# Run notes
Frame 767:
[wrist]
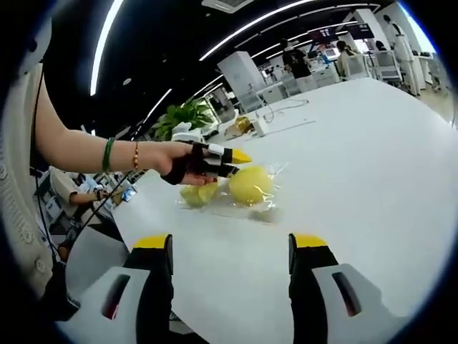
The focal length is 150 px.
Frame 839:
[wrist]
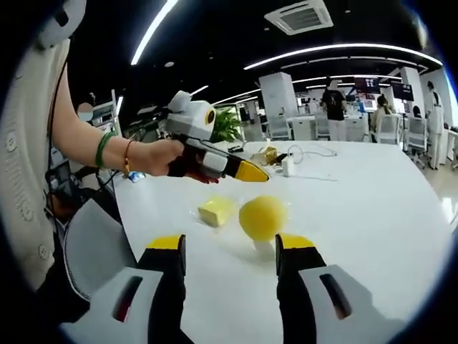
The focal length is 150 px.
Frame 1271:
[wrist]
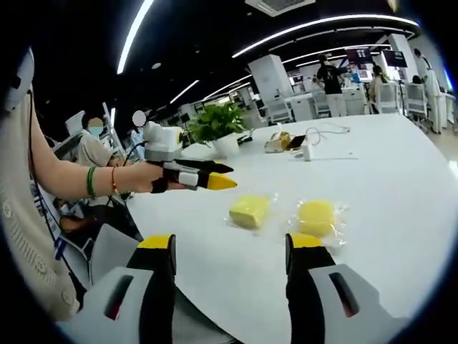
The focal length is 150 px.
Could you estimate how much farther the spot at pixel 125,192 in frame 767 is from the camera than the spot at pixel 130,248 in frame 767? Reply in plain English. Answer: Looks like 25 inches.
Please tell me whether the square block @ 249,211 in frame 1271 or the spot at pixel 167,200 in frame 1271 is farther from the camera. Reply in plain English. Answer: Probably the spot at pixel 167,200 in frame 1271.
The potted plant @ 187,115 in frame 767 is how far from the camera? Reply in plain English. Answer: Depth: 32 inches.
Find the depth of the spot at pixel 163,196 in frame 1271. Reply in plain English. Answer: About 30 inches from the camera.
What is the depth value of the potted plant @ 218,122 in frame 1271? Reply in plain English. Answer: Its depth is about 31 inches.
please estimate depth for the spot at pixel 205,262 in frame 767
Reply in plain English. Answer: The camera is 8 inches from the spot at pixel 205,262 in frame 767.
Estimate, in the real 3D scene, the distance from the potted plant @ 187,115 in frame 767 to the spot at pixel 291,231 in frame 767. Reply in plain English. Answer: Best guess: 32 inches.
